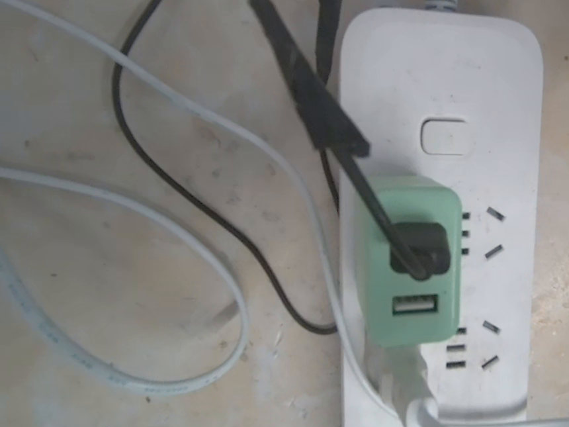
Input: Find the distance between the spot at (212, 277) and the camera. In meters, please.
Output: I'd say 0.19 meters.
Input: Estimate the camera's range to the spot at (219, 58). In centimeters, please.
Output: 18 centimeters from the camera.
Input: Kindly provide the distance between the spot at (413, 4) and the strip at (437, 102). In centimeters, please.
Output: ~5 centimeters
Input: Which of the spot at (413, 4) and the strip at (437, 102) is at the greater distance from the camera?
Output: The spot at (413, 4) is further.
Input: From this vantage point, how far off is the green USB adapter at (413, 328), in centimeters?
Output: Approximately 11 centimeters.
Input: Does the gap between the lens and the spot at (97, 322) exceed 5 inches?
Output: yes
